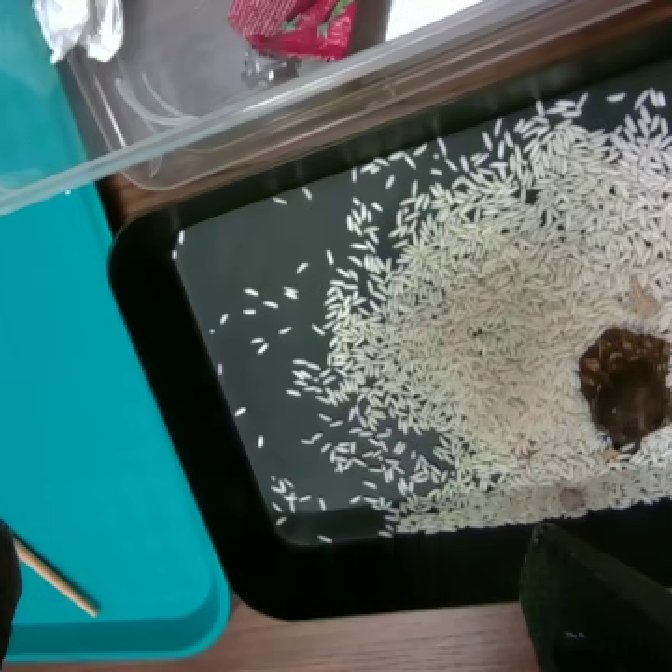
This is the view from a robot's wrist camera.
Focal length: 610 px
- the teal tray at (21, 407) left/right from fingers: Left by 0.134 m
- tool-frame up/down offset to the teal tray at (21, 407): Down by 0.100 m
